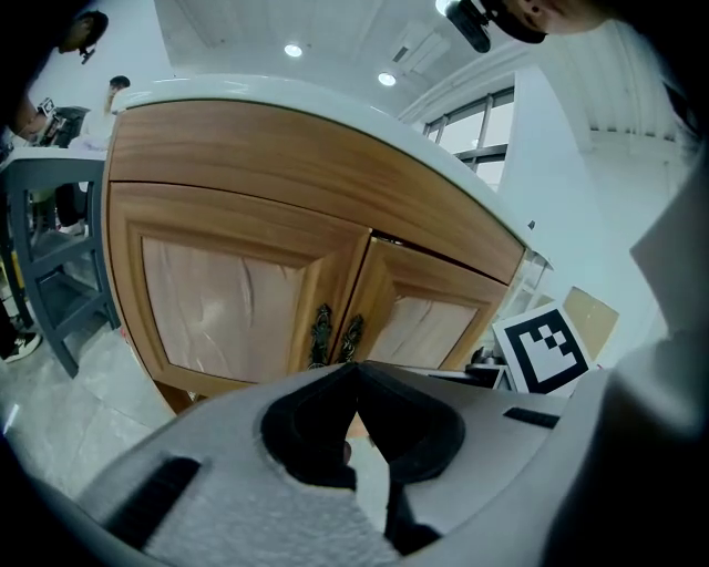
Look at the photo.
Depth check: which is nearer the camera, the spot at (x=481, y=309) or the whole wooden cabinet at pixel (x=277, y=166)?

whole wooden cabinet at pixel (x=277, y=166)

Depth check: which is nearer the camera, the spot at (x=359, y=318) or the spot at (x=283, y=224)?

spot at (x=283, y=224)

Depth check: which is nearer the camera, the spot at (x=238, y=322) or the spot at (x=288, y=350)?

spot at (x=238, y=322)

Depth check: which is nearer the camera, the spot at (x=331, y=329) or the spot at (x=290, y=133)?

spot at (x=290, y=133)

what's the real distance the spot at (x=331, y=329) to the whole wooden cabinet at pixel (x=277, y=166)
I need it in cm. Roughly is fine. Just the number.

15

